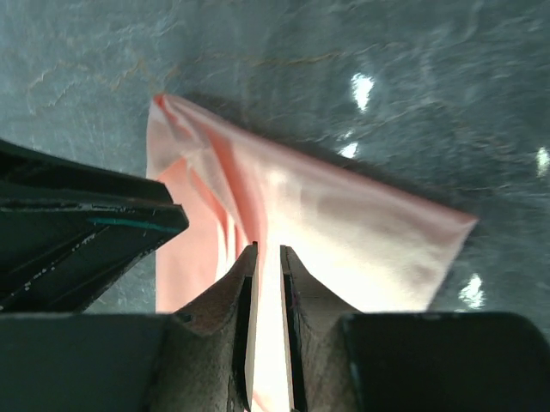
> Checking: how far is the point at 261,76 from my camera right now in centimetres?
16.6 centimeters
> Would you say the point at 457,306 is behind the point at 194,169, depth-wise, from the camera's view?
no
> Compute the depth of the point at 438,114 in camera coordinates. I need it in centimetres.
12.9 centimeters
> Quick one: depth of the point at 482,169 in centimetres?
12.7 centimeters
